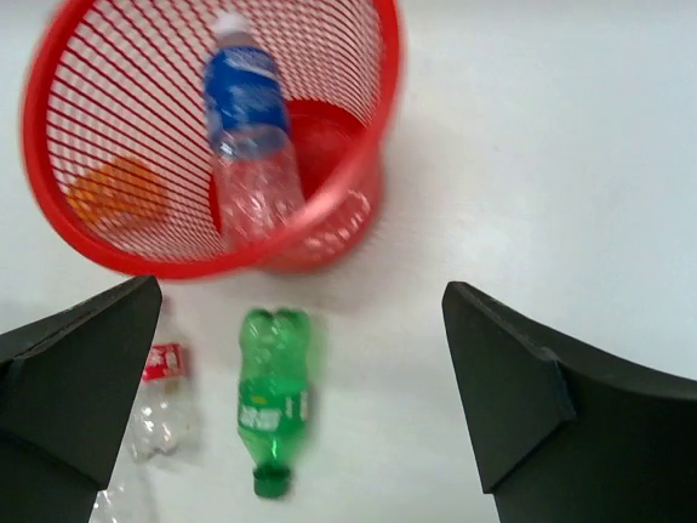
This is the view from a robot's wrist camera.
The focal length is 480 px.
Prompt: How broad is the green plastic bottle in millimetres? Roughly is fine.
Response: ~58 mm.

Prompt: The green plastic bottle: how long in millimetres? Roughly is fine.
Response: ~160 mm.

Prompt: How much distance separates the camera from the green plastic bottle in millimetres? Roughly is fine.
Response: ~388 mm.

